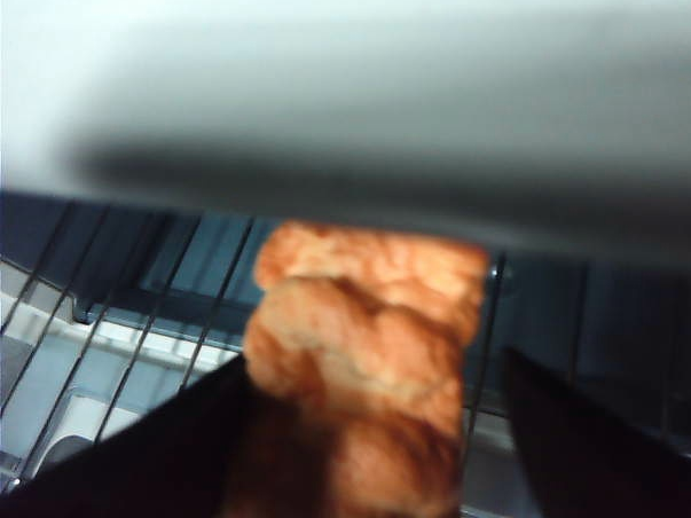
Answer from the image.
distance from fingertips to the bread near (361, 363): 2.4 centimeters
